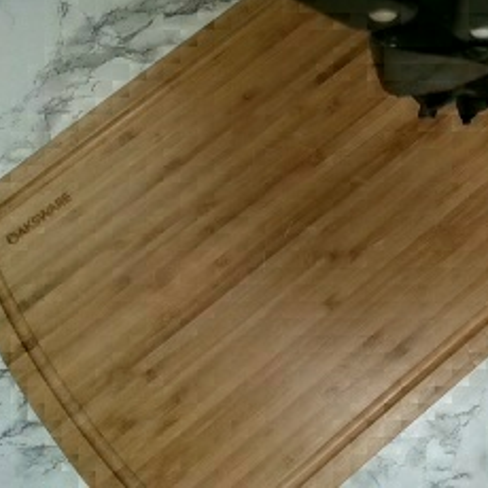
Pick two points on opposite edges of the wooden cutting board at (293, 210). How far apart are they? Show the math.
Actual size: about 29.6 cm
Endpoints: (174, 51), (435, 399)
Size in the image = sqrt((435 - 174)^2 + (399 - 51)^2) = 435 px
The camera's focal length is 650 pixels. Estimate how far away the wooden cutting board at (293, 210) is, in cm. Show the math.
Depth = focal length * actual size / size in the image = 650 * 29.6 / 435 = 44.2 cm
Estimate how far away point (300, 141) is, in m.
0.444
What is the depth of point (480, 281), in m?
0.419
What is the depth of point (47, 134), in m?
0.469
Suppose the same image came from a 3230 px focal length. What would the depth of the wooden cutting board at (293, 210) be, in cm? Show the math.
Depth = focal length * actual size / size in the image = 3230 * 29.6 / 435 = 219.8 cm
